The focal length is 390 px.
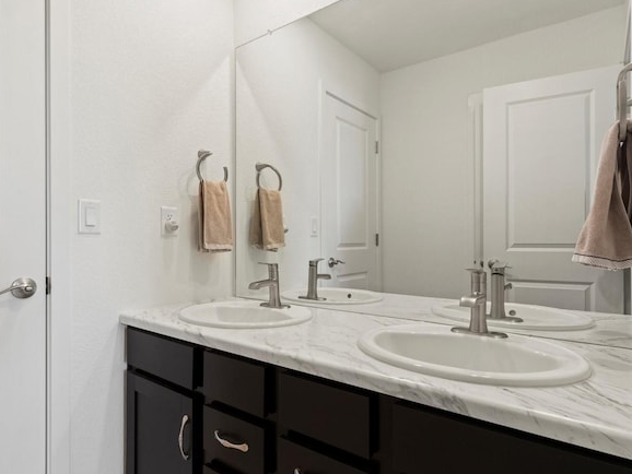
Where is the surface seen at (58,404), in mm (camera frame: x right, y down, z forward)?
(-853, 556, 1272)

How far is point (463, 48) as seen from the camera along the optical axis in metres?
1.27

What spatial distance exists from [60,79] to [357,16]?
108cm

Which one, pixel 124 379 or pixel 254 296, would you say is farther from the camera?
pixel 254 296

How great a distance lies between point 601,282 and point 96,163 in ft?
5.33

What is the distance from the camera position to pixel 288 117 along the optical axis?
1.76 metres

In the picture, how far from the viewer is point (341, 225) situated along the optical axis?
154 cm

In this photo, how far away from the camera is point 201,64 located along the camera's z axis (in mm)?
1763

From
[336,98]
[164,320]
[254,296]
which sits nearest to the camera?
[164,320]

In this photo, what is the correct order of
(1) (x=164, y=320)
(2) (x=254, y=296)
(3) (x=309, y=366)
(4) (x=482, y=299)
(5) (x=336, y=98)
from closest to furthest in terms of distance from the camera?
(3) (x=309, y=366), (4) (x=482, y=299), (1) (x=164, y=320), (5) (x=336, y=98), (2) (x=254, y=296)

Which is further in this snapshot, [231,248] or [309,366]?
[231,248]

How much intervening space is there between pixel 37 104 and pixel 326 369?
1220mm

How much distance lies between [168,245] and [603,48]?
1.57 meters

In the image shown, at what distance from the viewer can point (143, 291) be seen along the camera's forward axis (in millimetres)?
1521

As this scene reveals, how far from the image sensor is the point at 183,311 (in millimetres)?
1391

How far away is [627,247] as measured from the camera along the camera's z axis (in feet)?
2.78

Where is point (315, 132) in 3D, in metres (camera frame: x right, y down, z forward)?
(0.00, -0.43, 1.64)

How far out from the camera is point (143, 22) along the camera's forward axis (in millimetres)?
1544

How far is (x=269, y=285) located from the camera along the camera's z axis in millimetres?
1569

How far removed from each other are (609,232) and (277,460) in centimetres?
93

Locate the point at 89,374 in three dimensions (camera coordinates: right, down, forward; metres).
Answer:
(-0.80, 0.48, 1.35)

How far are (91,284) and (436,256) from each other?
47.2 inches

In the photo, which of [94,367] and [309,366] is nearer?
[309,366]
